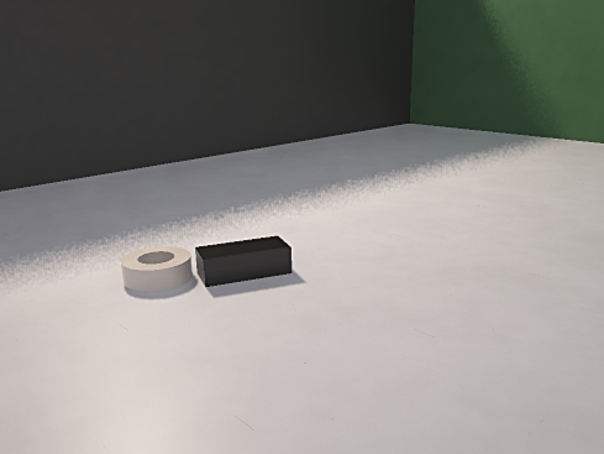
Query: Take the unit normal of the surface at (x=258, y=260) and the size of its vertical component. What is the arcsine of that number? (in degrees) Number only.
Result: 0
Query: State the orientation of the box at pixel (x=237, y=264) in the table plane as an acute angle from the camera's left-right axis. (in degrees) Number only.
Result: 21
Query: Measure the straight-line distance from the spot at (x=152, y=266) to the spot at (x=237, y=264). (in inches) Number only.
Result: 3
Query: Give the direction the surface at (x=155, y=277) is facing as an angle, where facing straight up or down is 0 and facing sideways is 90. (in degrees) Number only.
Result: 90
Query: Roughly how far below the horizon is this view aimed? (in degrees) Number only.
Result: 17
